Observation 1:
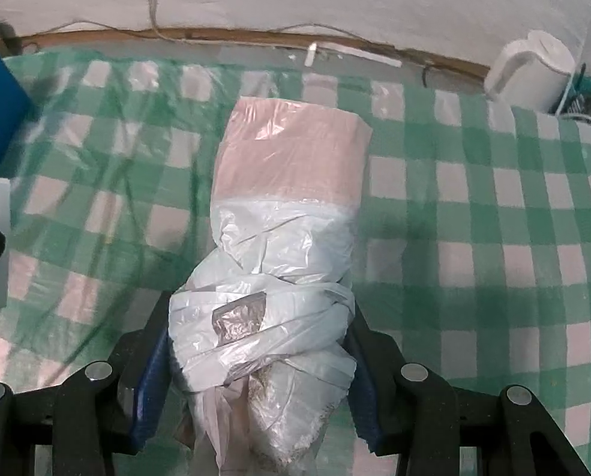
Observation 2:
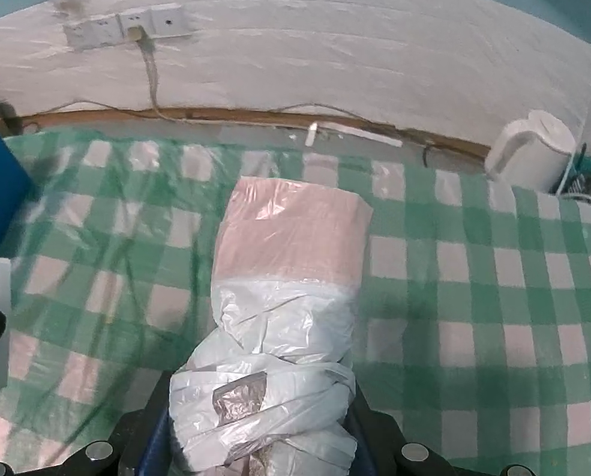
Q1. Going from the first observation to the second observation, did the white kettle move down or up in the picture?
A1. Down

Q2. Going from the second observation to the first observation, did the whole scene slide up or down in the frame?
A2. Up

